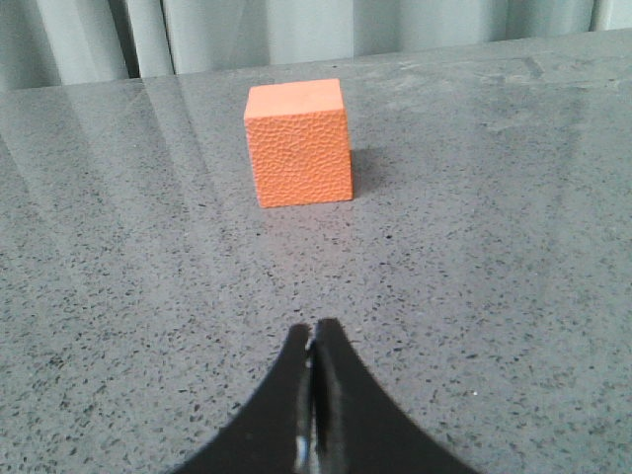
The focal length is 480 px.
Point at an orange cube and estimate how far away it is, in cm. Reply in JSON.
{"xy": [294, 120], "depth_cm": 27.5}
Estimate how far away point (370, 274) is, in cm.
25.0
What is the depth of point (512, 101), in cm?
44.1
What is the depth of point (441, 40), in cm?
63.8
